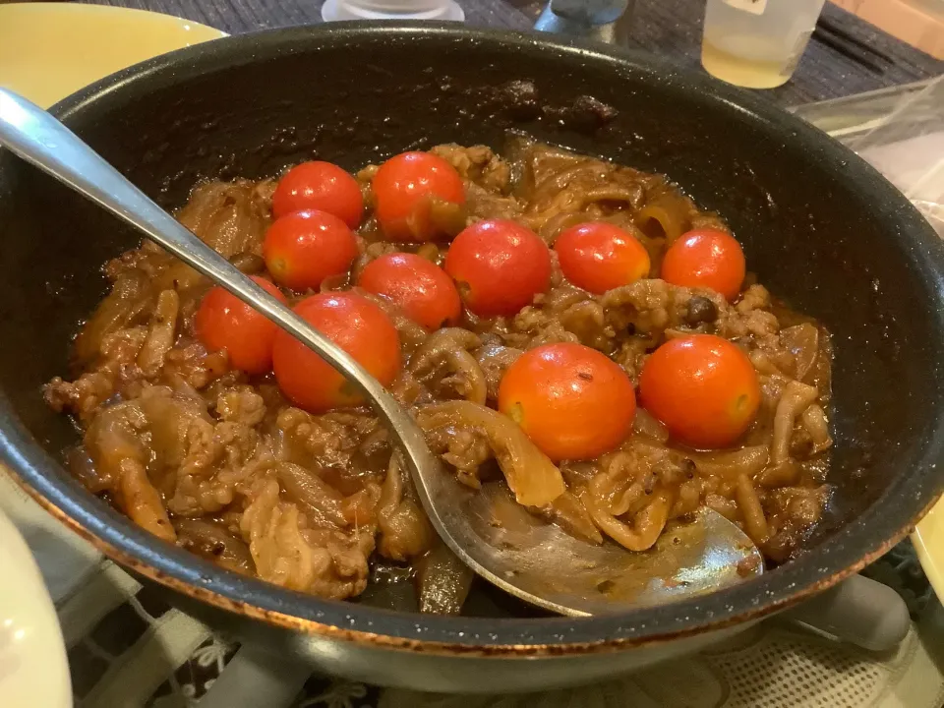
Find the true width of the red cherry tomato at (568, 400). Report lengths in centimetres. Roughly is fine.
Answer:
Approximately 3 centimetres.
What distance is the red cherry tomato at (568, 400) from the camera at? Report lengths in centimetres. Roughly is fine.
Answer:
About 28 centimetres from the camera.
